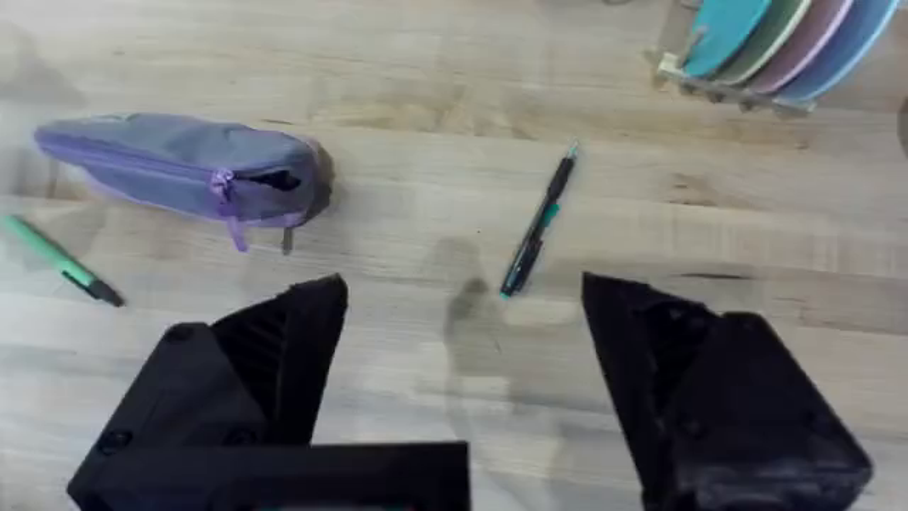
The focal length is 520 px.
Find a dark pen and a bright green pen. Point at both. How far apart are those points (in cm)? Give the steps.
Dark pen: at (539, 219), depth: about 44.1 cm
Bright green pen: at (64, 263), depth: about 47.3 cm
Difference across the image: about 43.1 cm
Depth difference = 47.3 - 44.1 = 3.2 cm
Straight-line distance = sqrt(difference across the image^2 + depth difference^2) = sqrt(43.1^2 + 3.2^2) = 43.2 cm
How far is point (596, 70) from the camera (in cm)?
45.5
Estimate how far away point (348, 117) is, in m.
0.471
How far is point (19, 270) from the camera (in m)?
0.484
